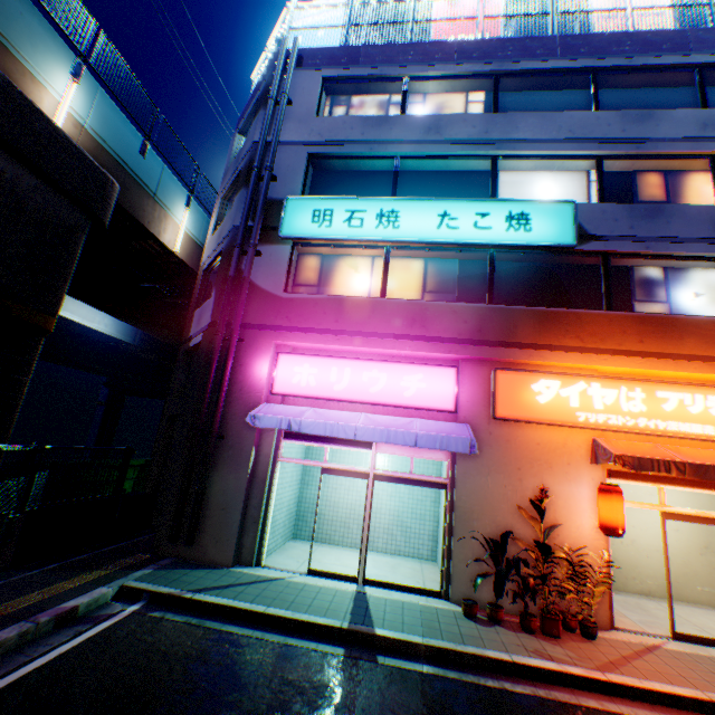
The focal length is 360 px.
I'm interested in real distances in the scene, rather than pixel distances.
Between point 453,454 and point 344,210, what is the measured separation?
7109 mm

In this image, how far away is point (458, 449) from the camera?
7559 mm

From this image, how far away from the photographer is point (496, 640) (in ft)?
20.2

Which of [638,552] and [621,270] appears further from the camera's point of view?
[638,552]

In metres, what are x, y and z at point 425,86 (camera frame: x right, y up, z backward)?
(2.17, 8.71, -11.50)

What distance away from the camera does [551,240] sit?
9.05m

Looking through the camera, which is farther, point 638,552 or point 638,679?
point 638,552

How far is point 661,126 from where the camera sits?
9609 mm

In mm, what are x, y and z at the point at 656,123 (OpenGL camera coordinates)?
(8072, 6322, -9656)

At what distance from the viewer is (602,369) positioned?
842 cm

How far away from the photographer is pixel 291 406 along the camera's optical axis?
9031 mm

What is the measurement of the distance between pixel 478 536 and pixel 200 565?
620 cm

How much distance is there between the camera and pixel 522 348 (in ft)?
28.0

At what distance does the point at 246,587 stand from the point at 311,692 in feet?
9.72

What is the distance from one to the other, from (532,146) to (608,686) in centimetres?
1178

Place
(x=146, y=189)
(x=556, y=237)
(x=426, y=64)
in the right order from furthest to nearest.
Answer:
(x=146, y=189) > (x=426, y=64) > (x=556, y=237)

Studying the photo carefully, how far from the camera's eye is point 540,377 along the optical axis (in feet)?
27.6

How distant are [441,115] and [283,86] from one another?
5327mm

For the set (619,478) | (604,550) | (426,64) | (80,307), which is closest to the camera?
(604,550)

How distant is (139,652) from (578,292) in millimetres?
11494

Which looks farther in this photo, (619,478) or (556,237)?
(556,237)

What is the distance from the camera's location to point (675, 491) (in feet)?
33.7

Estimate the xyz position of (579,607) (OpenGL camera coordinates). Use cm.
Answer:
(453, -510, -730)
